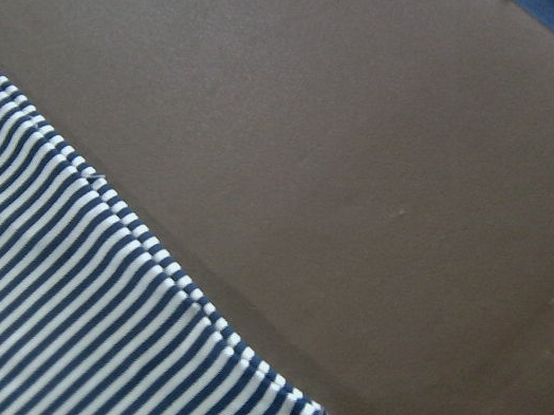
Let me know the depth of the spot at (x=395, y=106). I need it in millimeters. No need to be exact. Format: JSON
Answer:
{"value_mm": 174}
The spot at (x=532, y=125) is how far from the camera in millimeters? No need to be exact. Format: JSON
Answer:
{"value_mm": 166}
The spot at (x=272, y=313) is how far from the camera in millimeters? No need to be exact. Format: JSON
Answer:
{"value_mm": 168}
Range to the spot at (x=490, y=95) in millimeters? No need to be exact. Format: JSON
Answer:
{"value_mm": 170}
Guess how far the spot at (x=135, y=193) is from the lens. I need it in millimeters. No need to be exact. Format: JSON
Answer:
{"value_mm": 181}
I want to know how far the spot at (x=546, y=252) is from the camera. I need it in millimeters. No need to be exact. Format: JSON
Answer:
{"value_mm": 159}
Compute the depth of the spot at (x=139, y=295) in camera coordinates. I need it in millimeters. No need to be exact. Format: JSON
Answer:
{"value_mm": 171}
